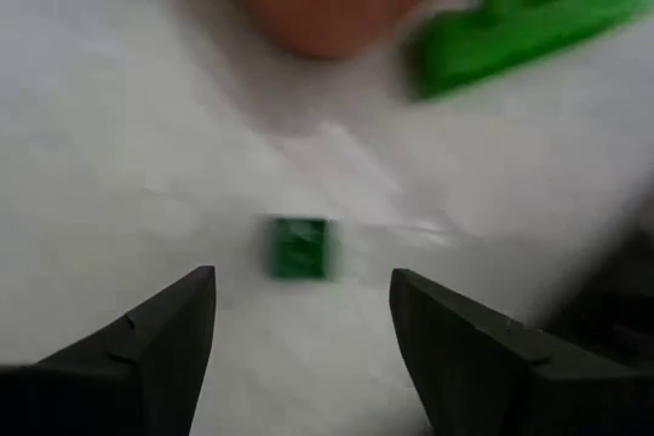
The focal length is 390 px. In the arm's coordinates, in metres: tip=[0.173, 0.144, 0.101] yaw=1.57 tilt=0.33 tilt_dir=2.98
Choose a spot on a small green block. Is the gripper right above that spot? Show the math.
Small green block: pixel (299, 246)
Where the gripper would land: (282, 247)
Gap right in the image ≈ 0.010 m
Gap up in the image ≈ 0.001 m
Image right, in the arm's axes = (cos(yaw), sin(yaw)) = (cos(1.57), sin(1.57)) = (0.001, 1.000)
Image up, in the arm's axes = (-sin(yaw), cos(yaw)) = (-1.000, 0.001)
Move = gap right · image right + gap up · image up = 0.010 · (0.001, 1.000) + 0.001 · (-1.000, 0.001) = (-0.001, 0.010) m
New position = tip + move = (0.173, 0.144) + (-0.001, 0.010) = (0.172, 0.154) m
Distance to move = √((-0.001)² + 0.010²) = 0.010 m
Lined up (within 0.02 m)? 0.010 < 0.02, so yes
